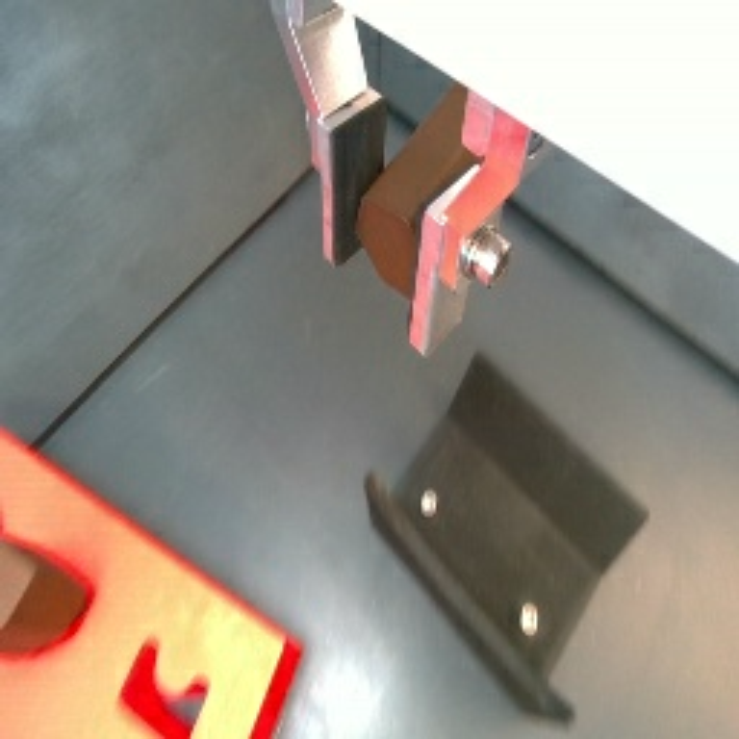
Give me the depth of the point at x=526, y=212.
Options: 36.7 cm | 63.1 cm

36.7 cm

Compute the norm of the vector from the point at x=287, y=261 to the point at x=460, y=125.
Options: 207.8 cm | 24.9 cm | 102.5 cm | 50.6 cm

24.9 cm

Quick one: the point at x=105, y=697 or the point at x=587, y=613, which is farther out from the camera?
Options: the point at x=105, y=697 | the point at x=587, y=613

the point at x=587, y=613

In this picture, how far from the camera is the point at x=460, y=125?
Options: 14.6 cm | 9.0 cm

14.6 cm

